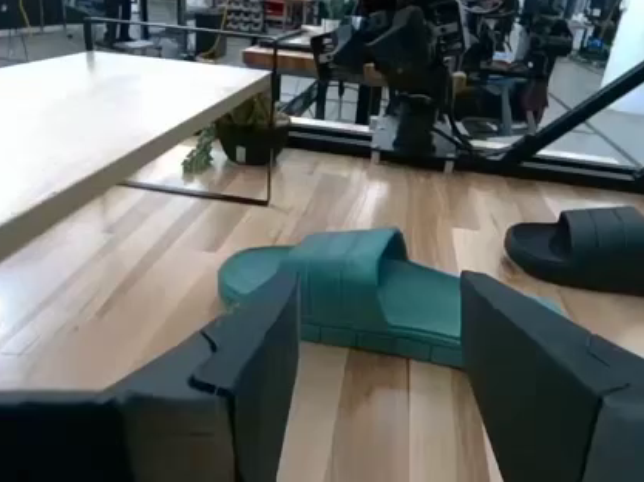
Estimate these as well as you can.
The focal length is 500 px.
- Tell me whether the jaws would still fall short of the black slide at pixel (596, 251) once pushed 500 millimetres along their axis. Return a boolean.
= False
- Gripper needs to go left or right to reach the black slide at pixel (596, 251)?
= right
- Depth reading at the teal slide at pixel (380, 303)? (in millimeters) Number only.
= 351
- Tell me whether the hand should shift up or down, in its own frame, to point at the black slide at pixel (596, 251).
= down
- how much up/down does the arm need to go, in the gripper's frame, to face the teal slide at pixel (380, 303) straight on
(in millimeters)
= down by 127
